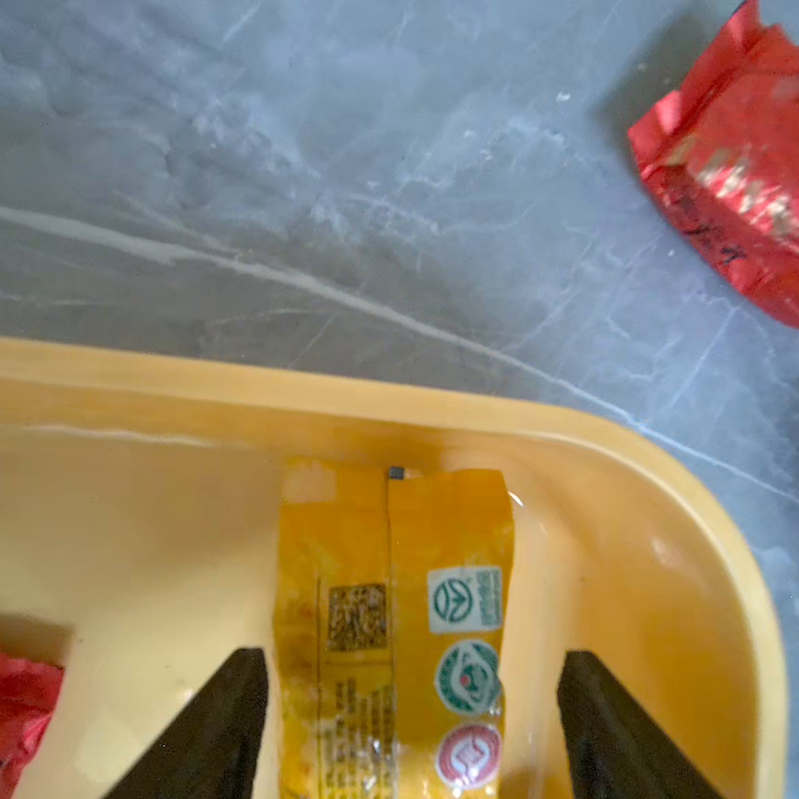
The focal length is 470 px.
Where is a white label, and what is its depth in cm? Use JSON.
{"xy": [465, 594], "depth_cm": 10.1}
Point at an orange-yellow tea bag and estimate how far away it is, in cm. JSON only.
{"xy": [394, 550], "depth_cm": 10.2}
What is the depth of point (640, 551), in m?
0.10
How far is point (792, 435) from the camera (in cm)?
15.6
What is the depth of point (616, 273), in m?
0.15
